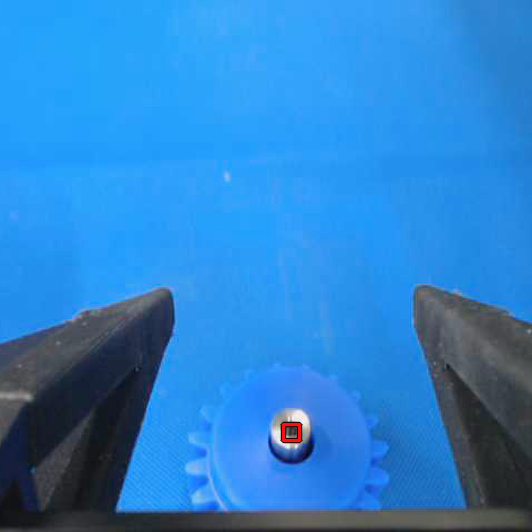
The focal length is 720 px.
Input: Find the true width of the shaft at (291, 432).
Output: 1.2 centimetres
